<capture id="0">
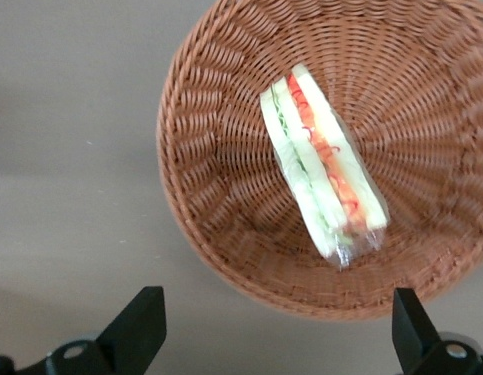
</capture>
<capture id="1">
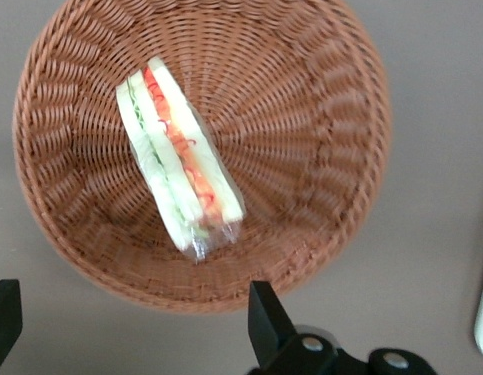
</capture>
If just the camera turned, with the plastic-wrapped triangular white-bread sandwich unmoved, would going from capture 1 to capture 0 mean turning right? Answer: no
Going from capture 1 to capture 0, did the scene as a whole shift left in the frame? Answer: no
